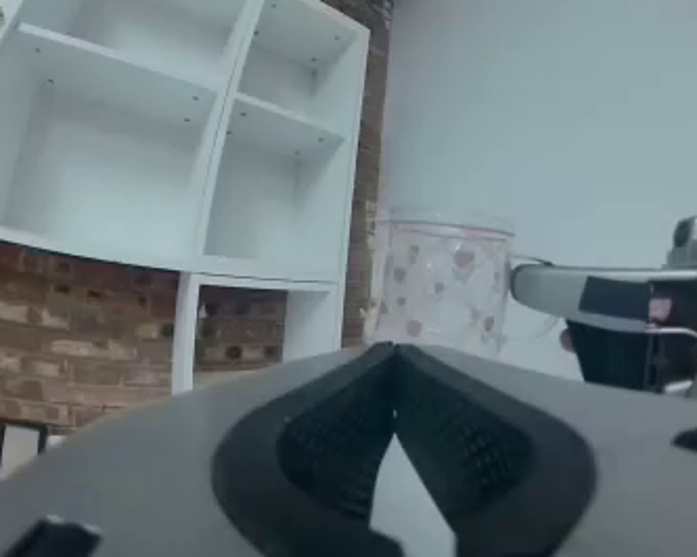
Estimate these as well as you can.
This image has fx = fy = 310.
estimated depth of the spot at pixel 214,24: 0.650 m
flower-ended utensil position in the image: not found
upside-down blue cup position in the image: no upside-down blue cup visible
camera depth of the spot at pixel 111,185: 0.617 m
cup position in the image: 436,283
